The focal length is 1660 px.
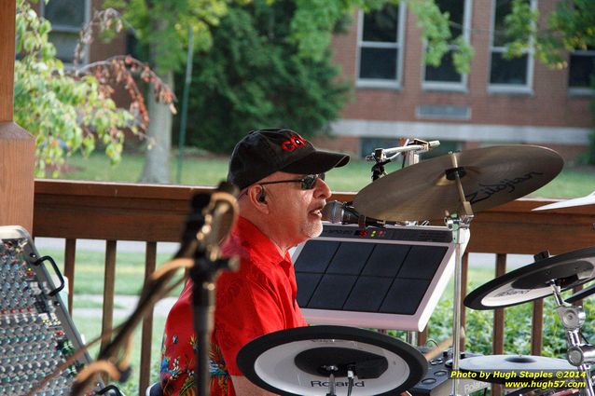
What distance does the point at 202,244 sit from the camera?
2022mm

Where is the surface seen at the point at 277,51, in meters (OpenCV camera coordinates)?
(-0.46, -3.35, 37.87)

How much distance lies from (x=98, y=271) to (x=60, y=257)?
121 centimetres

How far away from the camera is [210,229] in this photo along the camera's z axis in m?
2.03

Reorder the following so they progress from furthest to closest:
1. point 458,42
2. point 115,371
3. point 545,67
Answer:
point 545,67, point 458,42, point 115,371

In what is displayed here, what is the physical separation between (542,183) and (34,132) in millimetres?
4406

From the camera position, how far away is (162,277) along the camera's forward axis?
1.95 metres

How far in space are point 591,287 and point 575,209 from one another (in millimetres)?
1480

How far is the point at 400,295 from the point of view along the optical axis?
4499 millimetres

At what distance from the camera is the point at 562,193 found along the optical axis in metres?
32.0

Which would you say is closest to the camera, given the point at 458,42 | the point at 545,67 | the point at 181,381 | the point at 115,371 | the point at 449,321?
the point at 115,371

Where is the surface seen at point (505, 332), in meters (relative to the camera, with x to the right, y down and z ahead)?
(0.92, 0.59, 7.32)

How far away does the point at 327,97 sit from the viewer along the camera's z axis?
38.8 metres

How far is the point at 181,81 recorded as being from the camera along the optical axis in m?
38.0

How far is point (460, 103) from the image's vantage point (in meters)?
39.0

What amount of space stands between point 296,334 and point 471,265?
15.6 m

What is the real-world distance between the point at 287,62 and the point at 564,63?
17.5m

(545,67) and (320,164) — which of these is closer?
(320,164)

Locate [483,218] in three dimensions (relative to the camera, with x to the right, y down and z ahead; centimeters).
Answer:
(67, 7, 595)

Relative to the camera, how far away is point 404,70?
3833 centimetres

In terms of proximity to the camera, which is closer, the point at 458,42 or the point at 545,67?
the point at 458,42

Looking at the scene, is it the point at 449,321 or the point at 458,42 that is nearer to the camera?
the point at 449,321

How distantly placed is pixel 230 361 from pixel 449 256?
1081mm
